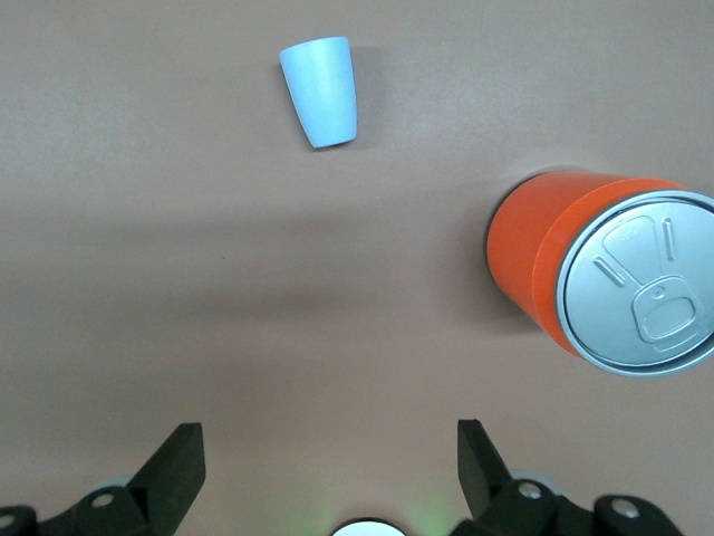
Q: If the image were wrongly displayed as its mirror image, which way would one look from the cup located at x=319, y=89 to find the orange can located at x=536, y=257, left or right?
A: left
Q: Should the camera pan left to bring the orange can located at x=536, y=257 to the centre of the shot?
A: no
